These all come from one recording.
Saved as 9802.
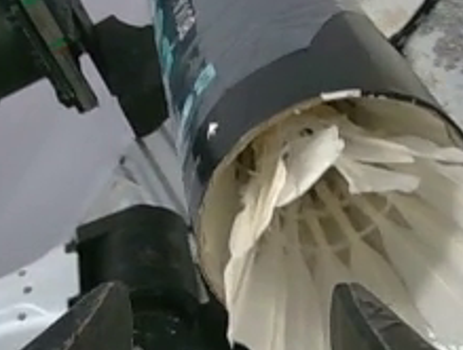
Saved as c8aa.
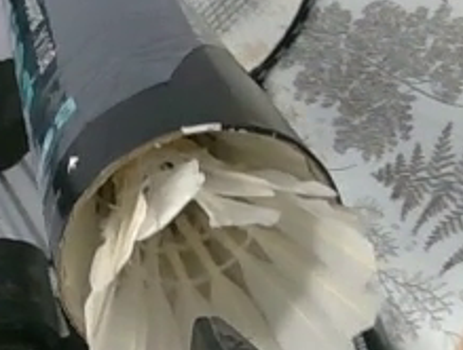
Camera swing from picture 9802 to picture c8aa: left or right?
Right.
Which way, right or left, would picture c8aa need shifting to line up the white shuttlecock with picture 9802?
Right.
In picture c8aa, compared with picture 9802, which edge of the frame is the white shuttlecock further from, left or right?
Right.
